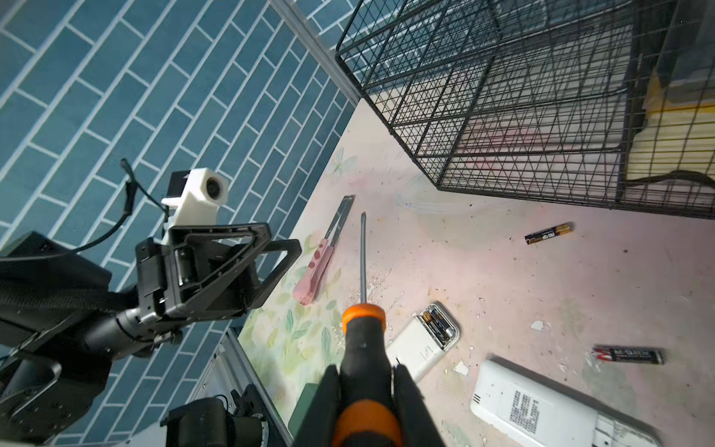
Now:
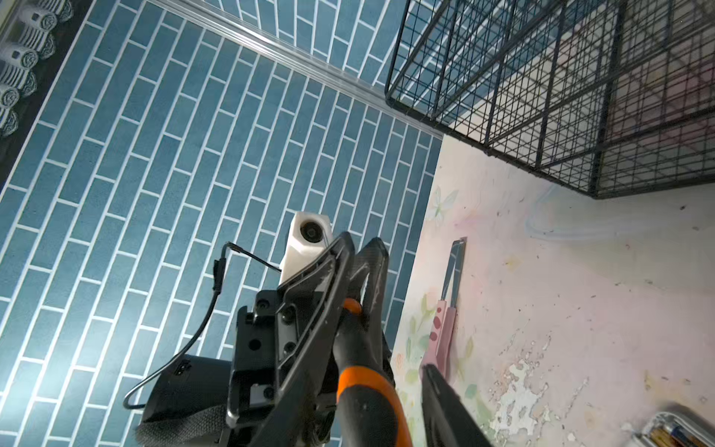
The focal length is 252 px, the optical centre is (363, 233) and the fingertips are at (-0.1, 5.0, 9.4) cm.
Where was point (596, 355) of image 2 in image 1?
[411, 279]
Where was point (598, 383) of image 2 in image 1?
[407, 294]
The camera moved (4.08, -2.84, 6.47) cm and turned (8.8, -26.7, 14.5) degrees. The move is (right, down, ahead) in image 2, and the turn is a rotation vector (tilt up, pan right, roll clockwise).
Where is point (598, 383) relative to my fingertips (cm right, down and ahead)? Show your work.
In image 1: (407, 294)
Lens distortion: small
Without the rotation = (407, 294) rotated by (-8.8, 26.7, -14.5) degrees = (583, 323)
Disparity in y = 323 − 383 = -60 px
Pixels from centre = 323 − 233 = 90 px
Depth = (focal length × move down − pixels from centre × move ahead) / disparity = (252 × (-2.84) − 90 × 6.47) / (-60) = (-715.68 − 582.3) / (-60) = -1297.98 / (-60) = 21.6 cm
Right of the camera ≈ 20.2 cm
Down from the camera ≈ 11.9 cm
From the fingertips = (right, down, depth) − fingertips = (20.2, 11.9, 21.6) − (-0.1, 5.0, 9.4) = (20.3, 6.9, 12.2) cm
Between the fingers? no
